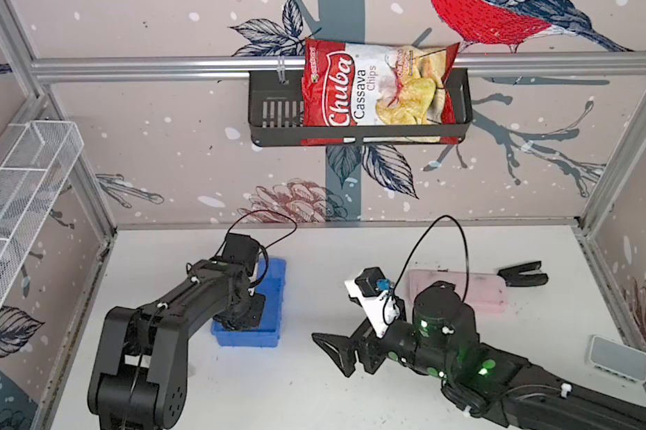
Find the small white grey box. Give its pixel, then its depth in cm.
(612, 356), 98.2 cm
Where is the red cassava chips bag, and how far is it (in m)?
(349, 82), 0.886 m
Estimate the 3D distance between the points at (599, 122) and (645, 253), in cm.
30.4
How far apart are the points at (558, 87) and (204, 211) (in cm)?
82.4
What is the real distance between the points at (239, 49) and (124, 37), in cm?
20.9
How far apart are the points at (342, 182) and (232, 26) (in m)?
0.42
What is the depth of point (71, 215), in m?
1.13
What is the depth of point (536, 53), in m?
0.95
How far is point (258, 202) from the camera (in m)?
1.23
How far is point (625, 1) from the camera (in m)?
0.89
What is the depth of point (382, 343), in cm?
68.8
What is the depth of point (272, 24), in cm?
91.9
